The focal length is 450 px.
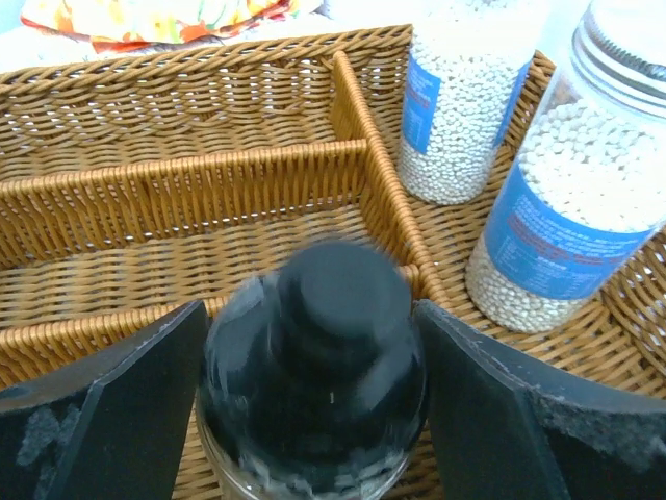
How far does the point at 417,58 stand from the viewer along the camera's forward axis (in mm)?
227

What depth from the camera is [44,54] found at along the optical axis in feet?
1.275

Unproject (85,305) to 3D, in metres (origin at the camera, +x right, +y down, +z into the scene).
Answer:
(-0.135, 0.030, 0.238)

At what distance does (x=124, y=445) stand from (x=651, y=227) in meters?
0.180

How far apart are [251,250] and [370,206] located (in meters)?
0.074

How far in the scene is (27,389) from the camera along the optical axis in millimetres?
75

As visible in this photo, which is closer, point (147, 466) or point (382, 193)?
point (147, 466)

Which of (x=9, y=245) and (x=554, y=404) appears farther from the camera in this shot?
(x=9, y=245)

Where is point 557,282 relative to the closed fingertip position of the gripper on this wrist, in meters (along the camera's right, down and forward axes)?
(0.103, -0.006, 0.045)

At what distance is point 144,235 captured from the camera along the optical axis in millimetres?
259

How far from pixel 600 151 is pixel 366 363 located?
11.3 centimetres

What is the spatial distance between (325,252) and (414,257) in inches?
4.27

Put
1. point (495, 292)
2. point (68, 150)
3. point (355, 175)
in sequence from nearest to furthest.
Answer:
point (495, 292) < point (355, 175) < point (68, 150)

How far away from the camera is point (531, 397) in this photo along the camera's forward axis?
7.3 cm

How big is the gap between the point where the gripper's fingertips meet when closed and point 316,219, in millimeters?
136

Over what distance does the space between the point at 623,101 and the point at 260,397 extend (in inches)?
5.01

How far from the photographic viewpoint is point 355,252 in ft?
0.330

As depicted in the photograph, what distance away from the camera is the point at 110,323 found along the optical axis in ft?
0.573

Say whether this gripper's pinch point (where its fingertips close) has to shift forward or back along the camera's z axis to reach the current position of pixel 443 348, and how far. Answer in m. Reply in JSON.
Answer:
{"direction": "back", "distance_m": 0.031}

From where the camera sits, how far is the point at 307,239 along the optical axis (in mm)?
269

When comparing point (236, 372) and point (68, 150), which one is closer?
point (236, 372)

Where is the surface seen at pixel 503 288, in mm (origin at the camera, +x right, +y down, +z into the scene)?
(80, 18, 216)

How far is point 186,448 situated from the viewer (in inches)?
7.80

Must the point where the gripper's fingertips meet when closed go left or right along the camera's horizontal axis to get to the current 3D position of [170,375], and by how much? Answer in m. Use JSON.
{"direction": "left", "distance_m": 0.033}

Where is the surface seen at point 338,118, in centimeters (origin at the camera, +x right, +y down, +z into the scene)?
(0.3, -8.9, 30.5)

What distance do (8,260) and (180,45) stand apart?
24.6cm

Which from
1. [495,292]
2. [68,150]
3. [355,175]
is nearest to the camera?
[495,292]
